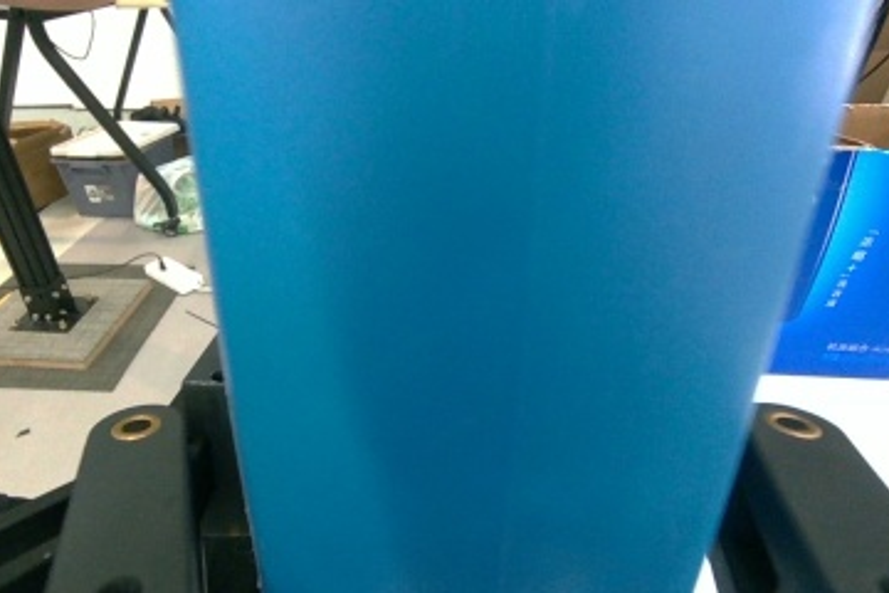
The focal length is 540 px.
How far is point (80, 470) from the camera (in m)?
0.068
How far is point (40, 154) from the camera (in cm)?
254.8
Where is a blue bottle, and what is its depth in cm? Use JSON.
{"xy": [512, 176], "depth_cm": 4.6}
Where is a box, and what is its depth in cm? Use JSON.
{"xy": [843, 334], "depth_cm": 35.5}
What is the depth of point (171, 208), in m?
2.156
